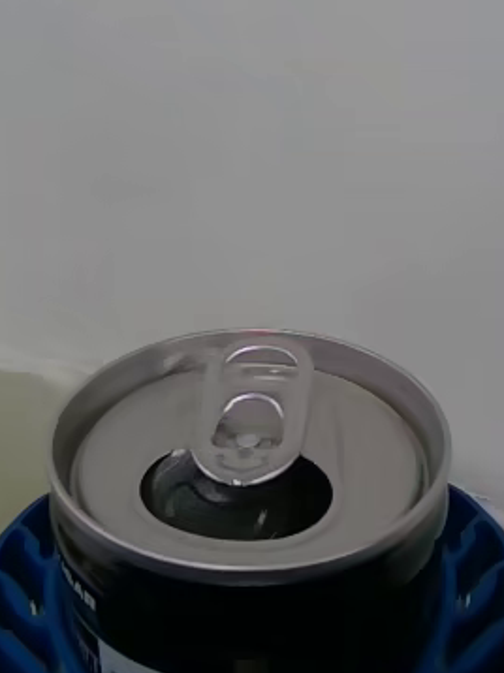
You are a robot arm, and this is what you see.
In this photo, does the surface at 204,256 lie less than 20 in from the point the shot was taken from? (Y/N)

Y.

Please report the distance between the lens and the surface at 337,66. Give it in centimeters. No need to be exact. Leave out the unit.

24

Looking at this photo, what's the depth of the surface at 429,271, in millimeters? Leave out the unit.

262

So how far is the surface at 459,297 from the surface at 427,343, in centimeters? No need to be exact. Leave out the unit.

2

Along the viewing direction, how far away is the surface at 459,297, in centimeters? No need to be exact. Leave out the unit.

26

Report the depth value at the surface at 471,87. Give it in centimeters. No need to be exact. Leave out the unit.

23

